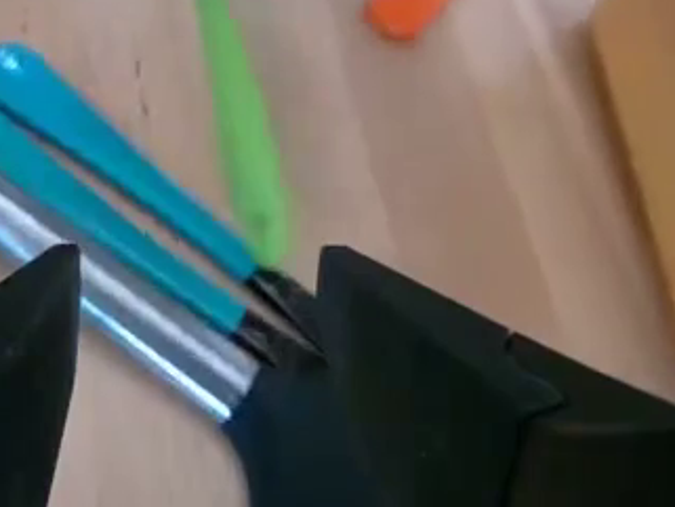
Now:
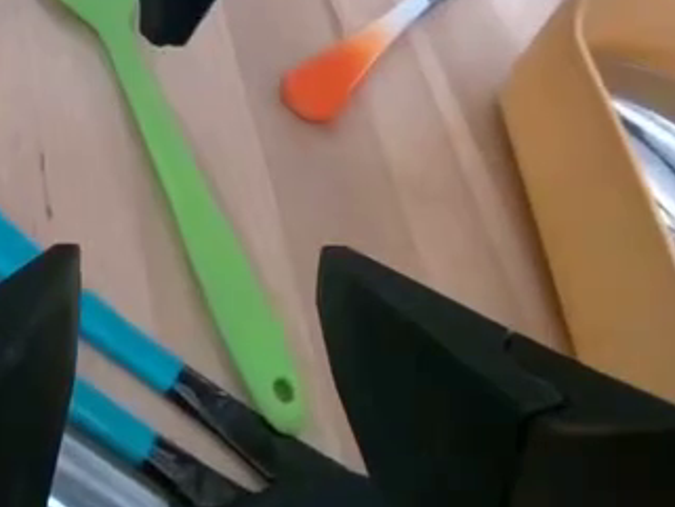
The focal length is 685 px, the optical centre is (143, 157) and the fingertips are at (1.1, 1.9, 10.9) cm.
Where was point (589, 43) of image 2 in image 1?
out of view
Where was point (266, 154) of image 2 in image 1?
[347, 69]
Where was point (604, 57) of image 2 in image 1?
out of view
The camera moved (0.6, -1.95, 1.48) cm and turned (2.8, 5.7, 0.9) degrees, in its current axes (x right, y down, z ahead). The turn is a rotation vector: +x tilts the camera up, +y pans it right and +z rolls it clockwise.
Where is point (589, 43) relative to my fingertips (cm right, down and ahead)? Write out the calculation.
In image 1: out of view, so can't triangulate
Estimated depth ≈ 26.5 cm
Right of the camera ≈ 17.5 cm
Down from the camera ≈ -4.5 cm
Offset = (right, down, depth) - fingertips = (17.5, -4.5, 26.5) - (1.1, 1.9, 10.9) = (16.4, -6.4, 15.6) cm
Would the fingertips close on that exact spot? no
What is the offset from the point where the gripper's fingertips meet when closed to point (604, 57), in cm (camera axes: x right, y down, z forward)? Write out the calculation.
In image 1: out of view, so can't triangulate
Estimated depth ≈ 26.5 cm
Right of the camera ≈ 18.0 cm
Down from the camera ≈ -3.9 cm
Offset = (right, down, depth) - fingertips = (18.0, -3.9, 26.5) - (1.1, 1.9, 10.9) = (16.9, -5.8, 15.6) cm
Would the fingertips close on that exact spot? no
